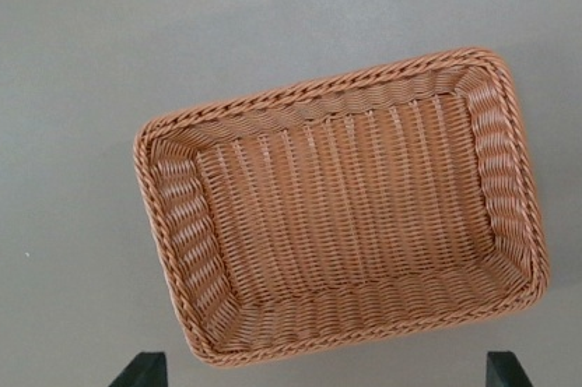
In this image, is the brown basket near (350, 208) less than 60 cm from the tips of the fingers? yes
